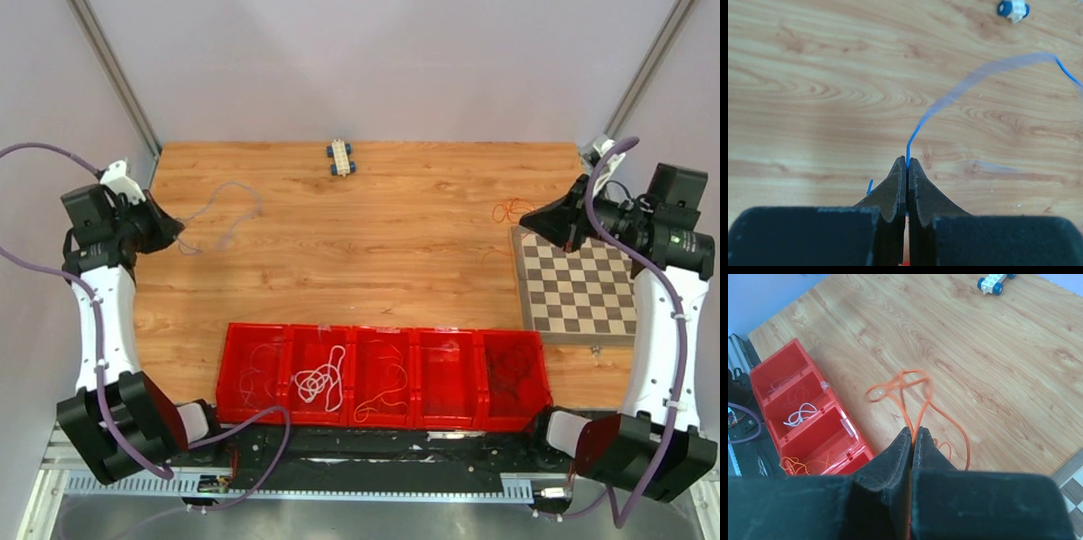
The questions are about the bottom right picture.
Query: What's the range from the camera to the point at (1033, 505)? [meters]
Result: 0.030 m
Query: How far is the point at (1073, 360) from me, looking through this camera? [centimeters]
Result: 45.7 cm
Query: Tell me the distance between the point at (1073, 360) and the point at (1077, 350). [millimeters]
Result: 27 mm
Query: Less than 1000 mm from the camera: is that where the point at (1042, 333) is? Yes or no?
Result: Yes
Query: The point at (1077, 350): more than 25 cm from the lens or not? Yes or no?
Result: Yes
